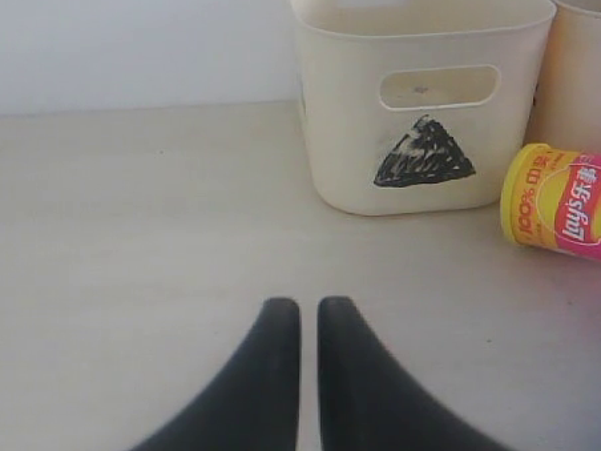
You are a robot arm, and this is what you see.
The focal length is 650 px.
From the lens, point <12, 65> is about 64.9 centimeters away.
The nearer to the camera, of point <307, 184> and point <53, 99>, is point <307, 184>.
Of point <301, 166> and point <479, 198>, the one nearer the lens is point <479, 198>.
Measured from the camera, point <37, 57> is 64.6 centimeters away.
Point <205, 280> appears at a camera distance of 43.7 centimeters.
